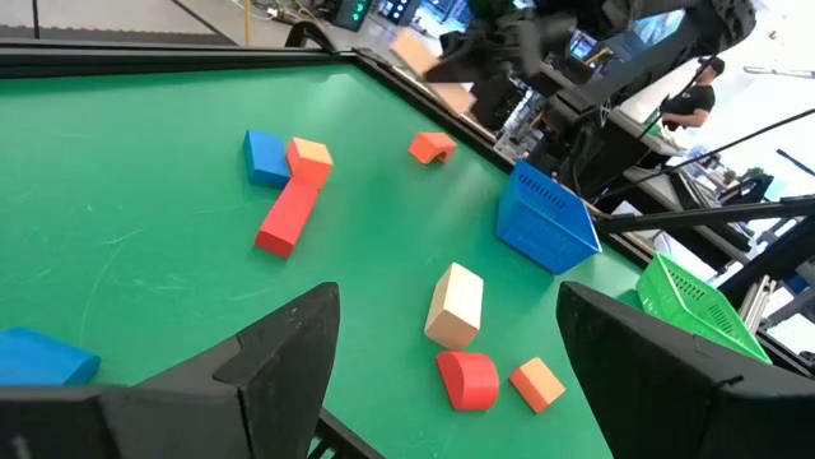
### After releasing the blue bar block at column 268, row 166, which way in the camera image should the wrist move to get to the salmon-pink block at column 434, row 145, left or right?
Right.

### Raising the minimum range of a depth filter until one of the salmon-pink block at column 434, row 145 or the small red block at column 467, row 370 is dropped, which goes first?
The small red block.

### If this photo were rotated 90 degrees clockwise, would the salmon-pink block at column 434, row 145 end up above or below the blue bar block at column 268, row 166?
Below.

### Using the usual image convention with the origin at the top-left corner, which has a greater row index: the blue bar block at column 268, row 166 or the small red block at column 467, row 370?
The small red block.

